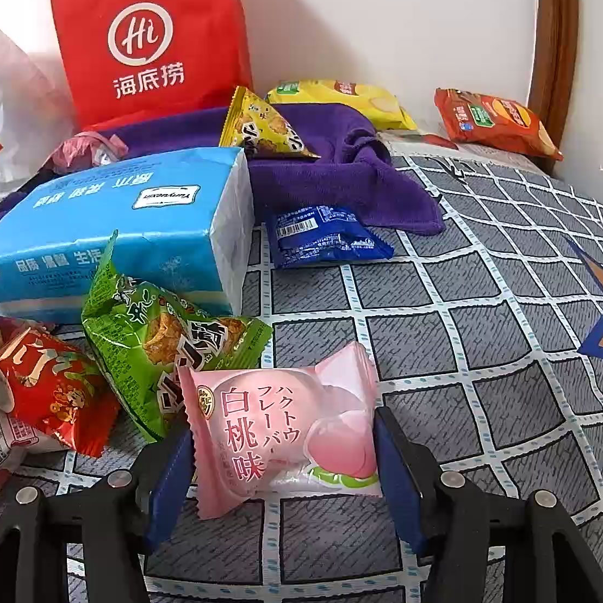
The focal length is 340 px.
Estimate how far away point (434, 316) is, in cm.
15.1
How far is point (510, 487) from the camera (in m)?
0.093
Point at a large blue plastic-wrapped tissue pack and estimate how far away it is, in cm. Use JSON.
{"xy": [124, 238], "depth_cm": 11.5}
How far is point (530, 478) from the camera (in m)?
0.093
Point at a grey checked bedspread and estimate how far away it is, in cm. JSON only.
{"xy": [472, 339], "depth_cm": 14.0}
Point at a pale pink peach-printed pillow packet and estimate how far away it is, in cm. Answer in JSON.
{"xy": [281, 431], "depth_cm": 10.1}
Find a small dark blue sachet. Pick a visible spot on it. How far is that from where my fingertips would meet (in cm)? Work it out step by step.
Where the fingertips would meet: pixel (290, 420), depth ≈ 12.9 cm
Small dark blue sachet: pixel (325, 236), depth ≈ 16.9 cm
Ahead = object depth − fingertip depth = 16.9 − 12.9 = 4.0 cm
Right of the fingertips ≈ 1.8 cm
Down from the fingertips ≈ -8.5 cm
Straight-line distance = √(ahead² + right² + down²) = √(4.0² + 1.8² + (-8.5)²) = 9.6 cm
